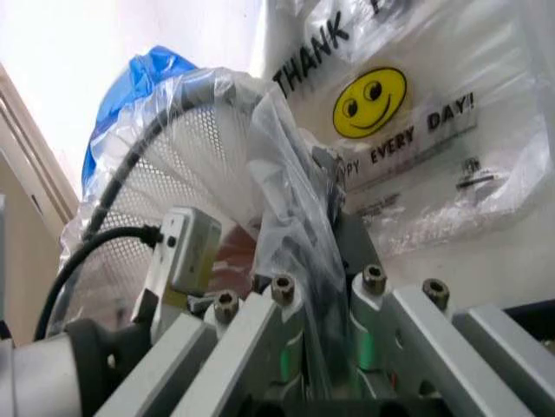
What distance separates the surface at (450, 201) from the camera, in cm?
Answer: 37.8 cm.
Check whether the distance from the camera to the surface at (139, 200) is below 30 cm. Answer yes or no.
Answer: Yes.
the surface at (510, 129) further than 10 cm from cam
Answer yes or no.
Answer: Yes.
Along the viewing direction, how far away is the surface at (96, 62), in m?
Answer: 0.595 m.
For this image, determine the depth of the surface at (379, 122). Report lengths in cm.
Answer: 38.2 cm.
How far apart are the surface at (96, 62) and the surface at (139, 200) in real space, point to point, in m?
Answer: 0.522 m.
